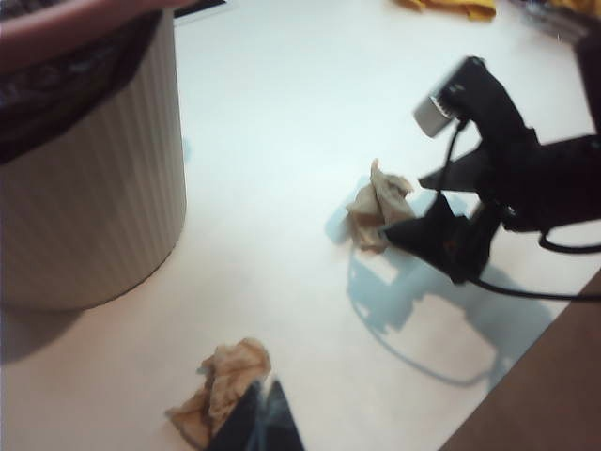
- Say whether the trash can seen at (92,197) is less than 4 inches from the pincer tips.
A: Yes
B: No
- B: No
